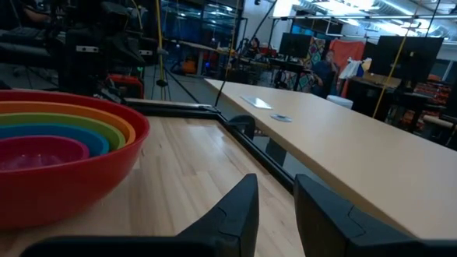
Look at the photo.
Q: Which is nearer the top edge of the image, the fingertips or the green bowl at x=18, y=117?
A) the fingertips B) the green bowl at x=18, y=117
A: B
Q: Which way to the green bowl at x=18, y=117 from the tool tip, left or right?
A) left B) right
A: A
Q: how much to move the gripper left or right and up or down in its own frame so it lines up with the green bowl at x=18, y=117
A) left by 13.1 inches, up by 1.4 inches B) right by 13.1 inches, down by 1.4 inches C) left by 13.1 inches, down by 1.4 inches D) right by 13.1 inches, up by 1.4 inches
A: C
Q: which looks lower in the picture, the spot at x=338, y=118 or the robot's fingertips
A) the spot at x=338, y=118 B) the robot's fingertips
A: B
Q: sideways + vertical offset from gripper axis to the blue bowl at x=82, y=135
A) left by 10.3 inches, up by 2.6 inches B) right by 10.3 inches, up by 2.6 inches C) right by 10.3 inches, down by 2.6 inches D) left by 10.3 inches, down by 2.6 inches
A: D
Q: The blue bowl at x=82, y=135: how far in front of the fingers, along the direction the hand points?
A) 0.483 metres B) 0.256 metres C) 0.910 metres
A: B
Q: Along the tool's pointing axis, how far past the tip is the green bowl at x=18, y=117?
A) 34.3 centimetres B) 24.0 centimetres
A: B
